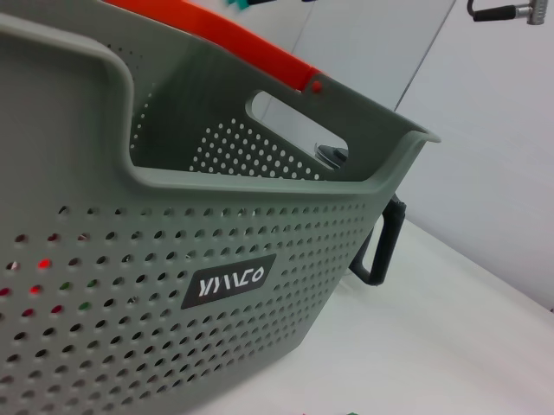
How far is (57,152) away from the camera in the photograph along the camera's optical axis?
0.150 meters

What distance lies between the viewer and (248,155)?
0.470m

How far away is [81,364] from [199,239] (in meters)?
0.067

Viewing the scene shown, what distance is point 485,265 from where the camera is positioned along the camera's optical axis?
897 mm

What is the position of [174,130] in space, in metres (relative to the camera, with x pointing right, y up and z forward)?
(-0.090, 0.074, 0.489)

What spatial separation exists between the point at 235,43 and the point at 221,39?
1.3 centimetres

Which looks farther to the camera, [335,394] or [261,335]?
[335,394]

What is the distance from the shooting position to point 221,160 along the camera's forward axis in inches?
19.06

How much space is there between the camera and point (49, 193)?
0.157 m

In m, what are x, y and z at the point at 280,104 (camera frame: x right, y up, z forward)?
(0.011, 0.133, 0.651)

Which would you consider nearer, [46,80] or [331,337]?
[46,80]

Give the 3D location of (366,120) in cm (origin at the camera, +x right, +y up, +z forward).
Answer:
(7.2, 6.9, 40.3)

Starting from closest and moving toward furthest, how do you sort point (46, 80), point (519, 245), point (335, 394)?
1. point (46, 80)
2. point (335, 394)
3. point (519, 245)

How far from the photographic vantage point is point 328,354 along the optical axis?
1.420 feet

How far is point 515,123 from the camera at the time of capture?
843 mm

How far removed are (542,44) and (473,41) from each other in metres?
0.102

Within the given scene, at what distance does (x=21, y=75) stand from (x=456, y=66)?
85.8 centimetres

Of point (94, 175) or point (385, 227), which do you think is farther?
point (385, 227)

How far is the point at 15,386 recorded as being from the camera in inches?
7.61

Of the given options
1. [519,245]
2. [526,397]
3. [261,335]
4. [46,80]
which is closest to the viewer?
[46,80]

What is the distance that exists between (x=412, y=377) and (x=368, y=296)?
0.120 metres

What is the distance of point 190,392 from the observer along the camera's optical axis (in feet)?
0.941

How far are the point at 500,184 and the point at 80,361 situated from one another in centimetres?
80.2
